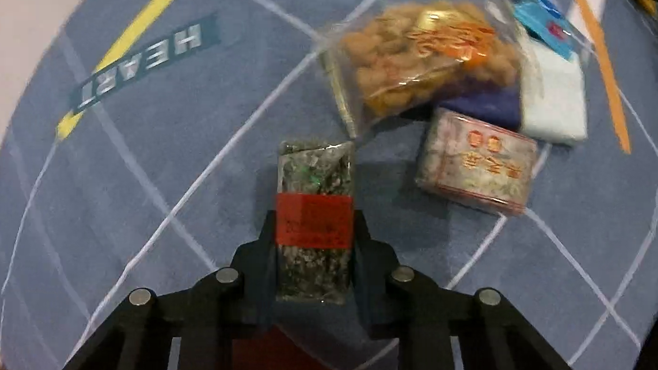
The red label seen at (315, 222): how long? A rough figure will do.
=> I'd guess 3 centimetres.
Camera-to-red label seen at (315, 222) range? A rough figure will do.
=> Approximately 10 centimetres.
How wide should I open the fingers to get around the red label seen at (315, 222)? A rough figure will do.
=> 2 centimetres or so.
